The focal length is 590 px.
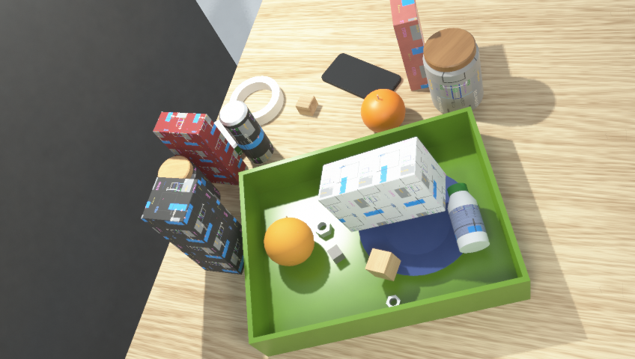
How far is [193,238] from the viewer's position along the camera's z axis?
889 millimetres

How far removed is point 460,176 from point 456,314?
0.759ft

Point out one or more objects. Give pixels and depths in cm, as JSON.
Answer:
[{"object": "box", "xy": [409, 41], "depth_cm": 97.9}, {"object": "bottle", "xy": [466, 219], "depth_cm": 85.9}, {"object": "cube", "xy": [336, 253], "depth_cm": 94.4}]

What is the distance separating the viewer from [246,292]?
89.8cm

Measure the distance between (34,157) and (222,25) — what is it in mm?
1695

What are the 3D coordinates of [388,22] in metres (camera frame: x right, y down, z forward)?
(0.142, -0.316, 1.191)

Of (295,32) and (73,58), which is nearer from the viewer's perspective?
(73,58)

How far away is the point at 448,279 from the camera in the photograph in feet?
2.915

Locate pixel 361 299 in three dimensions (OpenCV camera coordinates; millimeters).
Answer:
(67, 185, 914)

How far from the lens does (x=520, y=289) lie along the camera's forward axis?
80.2 cm

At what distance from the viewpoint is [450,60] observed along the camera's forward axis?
3.043 feet

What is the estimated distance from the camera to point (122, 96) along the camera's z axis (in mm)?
1224

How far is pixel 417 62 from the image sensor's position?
3.354 ft

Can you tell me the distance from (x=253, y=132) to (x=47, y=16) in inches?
16.22

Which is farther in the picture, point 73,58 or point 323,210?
point 73,58

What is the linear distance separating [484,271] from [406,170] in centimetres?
20.2

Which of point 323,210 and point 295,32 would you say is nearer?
point 323,210

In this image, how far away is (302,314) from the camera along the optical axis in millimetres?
931
